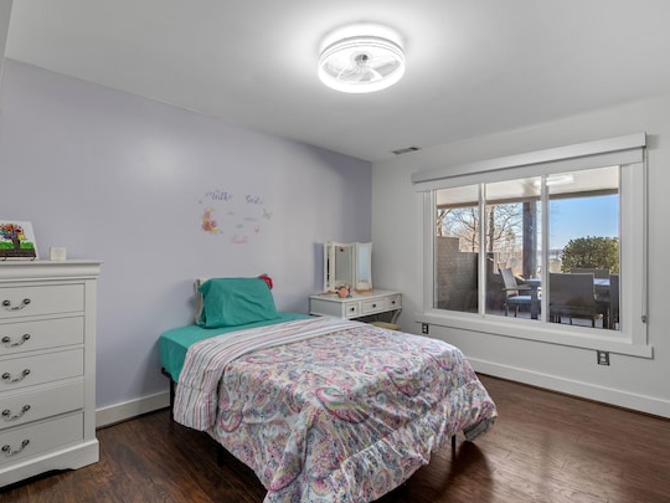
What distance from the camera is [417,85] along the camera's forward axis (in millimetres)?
2556

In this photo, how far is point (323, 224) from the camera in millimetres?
4087

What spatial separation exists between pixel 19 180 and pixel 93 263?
0.74 metres

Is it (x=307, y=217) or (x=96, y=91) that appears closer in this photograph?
(x=96, y=91)

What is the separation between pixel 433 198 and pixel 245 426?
3179 mm

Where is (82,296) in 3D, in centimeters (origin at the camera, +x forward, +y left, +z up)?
(205, 143, -25)

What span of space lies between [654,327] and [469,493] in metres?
2.09

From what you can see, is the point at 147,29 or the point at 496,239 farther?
the point at 496,239

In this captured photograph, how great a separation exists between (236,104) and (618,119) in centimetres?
300

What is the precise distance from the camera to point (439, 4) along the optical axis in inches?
68.4

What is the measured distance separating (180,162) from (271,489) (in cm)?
238

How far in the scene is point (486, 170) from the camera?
3.65m

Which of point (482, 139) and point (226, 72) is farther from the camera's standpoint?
point (482, 139)

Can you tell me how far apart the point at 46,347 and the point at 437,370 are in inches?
83.4

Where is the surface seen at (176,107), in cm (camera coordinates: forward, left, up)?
(288, 125, 113)

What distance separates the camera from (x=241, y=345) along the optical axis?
219cm

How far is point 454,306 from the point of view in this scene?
161 inches

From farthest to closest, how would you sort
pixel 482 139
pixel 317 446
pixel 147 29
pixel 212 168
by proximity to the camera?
pixel 482 139 → pixel 212 168 → pixel 147 29 → pixel 317 446

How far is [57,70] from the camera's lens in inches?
90.1

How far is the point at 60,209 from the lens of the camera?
7.63 feet

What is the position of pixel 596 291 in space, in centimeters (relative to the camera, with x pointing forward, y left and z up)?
(323, -221, -34)

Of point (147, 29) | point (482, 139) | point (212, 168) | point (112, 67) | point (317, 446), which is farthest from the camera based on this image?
point (482, 139)

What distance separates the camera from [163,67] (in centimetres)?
228
